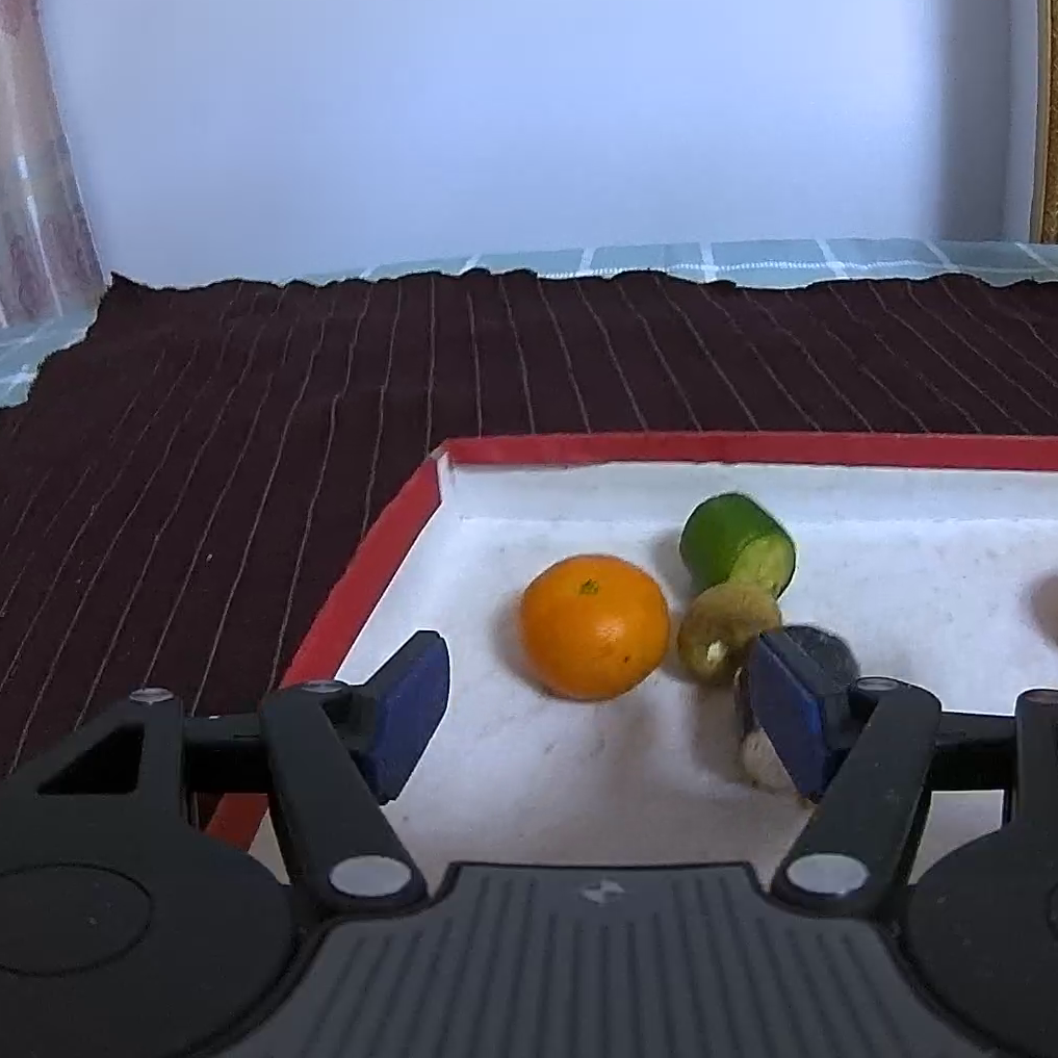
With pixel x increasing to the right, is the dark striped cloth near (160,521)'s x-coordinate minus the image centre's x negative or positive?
negative
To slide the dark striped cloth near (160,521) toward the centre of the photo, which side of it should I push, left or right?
left
